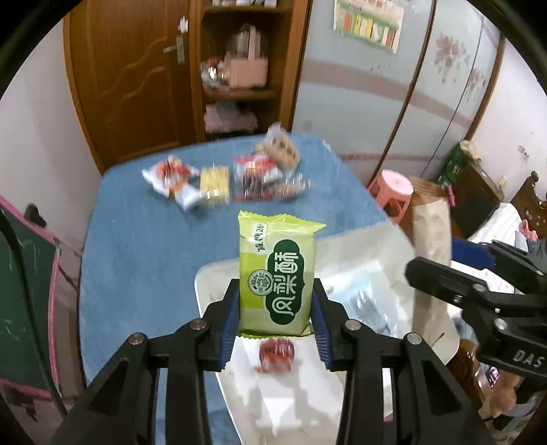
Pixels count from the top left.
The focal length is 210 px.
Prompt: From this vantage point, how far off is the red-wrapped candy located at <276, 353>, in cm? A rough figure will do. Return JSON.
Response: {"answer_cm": 24}

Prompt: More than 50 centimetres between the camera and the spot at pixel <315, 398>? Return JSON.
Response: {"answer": false}

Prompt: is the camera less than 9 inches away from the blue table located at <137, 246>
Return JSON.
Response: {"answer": false}

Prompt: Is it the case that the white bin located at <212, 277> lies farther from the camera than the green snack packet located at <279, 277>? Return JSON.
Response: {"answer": true}

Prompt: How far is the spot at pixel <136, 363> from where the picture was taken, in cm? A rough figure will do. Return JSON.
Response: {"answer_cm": 5}

